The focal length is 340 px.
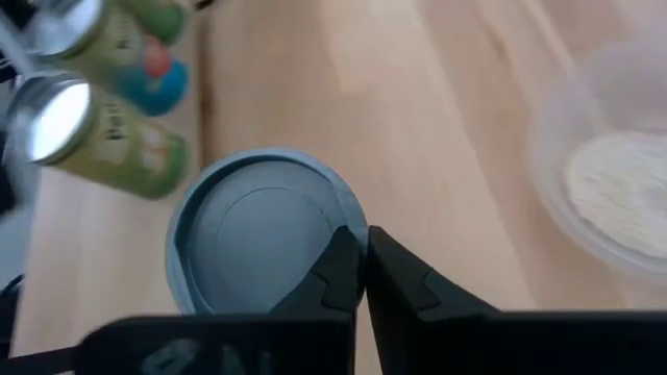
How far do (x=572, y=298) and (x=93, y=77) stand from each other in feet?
1.268

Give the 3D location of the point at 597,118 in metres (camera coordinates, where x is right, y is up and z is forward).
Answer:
(0.190, 0.050, 0.242)

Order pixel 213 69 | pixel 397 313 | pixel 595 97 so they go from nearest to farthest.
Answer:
pixel 397 313 → pixel 595 97 → pixel 213 69

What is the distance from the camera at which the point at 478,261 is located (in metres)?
0.247

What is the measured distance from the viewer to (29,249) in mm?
335

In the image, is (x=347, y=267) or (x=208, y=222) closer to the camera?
(x=347, y=267)

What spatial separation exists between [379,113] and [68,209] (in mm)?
320

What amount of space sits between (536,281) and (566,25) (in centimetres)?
21.1

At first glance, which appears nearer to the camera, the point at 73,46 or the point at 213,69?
the point at 73,46

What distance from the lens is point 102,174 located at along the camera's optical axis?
0.250 metres

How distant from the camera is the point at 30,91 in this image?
234 millimetres

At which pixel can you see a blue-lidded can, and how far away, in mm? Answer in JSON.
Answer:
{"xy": [266, 250], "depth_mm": 112}

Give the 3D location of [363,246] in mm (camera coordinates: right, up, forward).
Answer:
(8, -16, 93)

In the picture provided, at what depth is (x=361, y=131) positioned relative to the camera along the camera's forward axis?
30.9cm

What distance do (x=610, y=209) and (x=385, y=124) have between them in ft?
0.569

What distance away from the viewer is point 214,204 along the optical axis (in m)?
0.114

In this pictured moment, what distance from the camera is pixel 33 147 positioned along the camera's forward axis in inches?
8.80

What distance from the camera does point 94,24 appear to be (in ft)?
0.812
